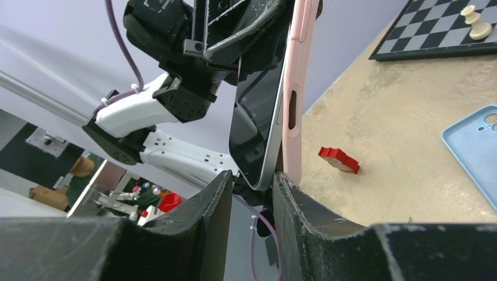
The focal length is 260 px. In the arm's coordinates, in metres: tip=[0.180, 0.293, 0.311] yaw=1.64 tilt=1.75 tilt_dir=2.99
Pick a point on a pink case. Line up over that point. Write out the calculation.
Pink case: pixel (304, 23)
Spot straight below the gripper: (251, 189)
Gap right in the picture ≈ 0.083 m
Gap up in the picture ≈ 0.009 m
Picture right, in the arm's axes = (cos(yaw), sin(yaw)) = (cos(1.64), sin(1.64)) = (-0.069, 0.998)
Picture up, in the arm's axes = (-sin(yaw), cos(yaw)) = (-0.998, -0.069)
Move = gap right * picture right + gap up * picture up = 0.083 * (-0.069, 0.998) + 0.009 * (-0.998, -0.069) = (-0.015, 0.082) m
Target = tip + move = (0.180, 0.293) + (-0.015, 0.082) = (0.165, 0.375) m
Distance to move = sqrt((-0.015)^2 + 0.082^2) = 0.083 m
Already lined up (within 0.02 m)? 0.083 >= 0.02, so no
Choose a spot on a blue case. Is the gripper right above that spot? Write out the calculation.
Blue case: pixel (470, 137)
Spot straight below the gripper: (251, 189)
Gap right in the picture ≈ 0.142 m
Gap up in the picture ≈ 0.186 m
Picture right, in the arm's axes = (cos(yaw), sin(yaw)) = (cos(1.64), sin(1.64)) = (-0.069, 0.998)
Picture up, in the arm's axes = (-sin(yaw), cos(yaw)) = (-0.998, -0.069)
Move = gap right * picture right + gap up * picture up = 0.142 * (-0.069, 0.998) + 0.186 * (-0.998, -0.069) = (-0.195, 0.129) m
Target = tip + move = (0.180, 0.293) + (-0.195, 0.129) = (-0.015, 0.422) m
Distance to move = sqrt((-0.195)^2 + 0.129^2) = 0.234 m
Lined up (within 0.02 m)? 0.234 >= 0.02, so no
